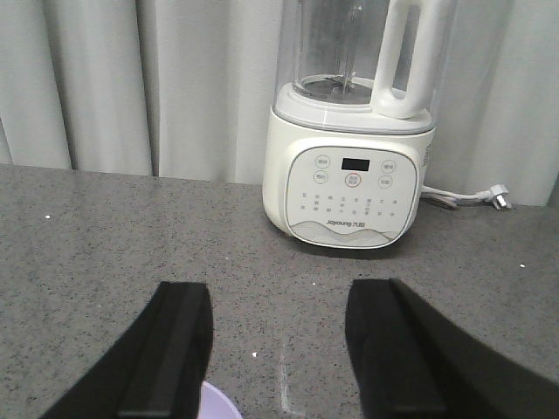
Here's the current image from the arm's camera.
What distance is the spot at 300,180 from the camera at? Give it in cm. 49.6 centimetres
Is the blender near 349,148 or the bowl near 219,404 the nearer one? the bowl
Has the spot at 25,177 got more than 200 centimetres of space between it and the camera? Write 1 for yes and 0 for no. 0
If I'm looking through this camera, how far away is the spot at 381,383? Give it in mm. 75 millimetres
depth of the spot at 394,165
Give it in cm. 48.3 centimetres
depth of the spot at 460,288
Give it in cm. 51.5 centimetres
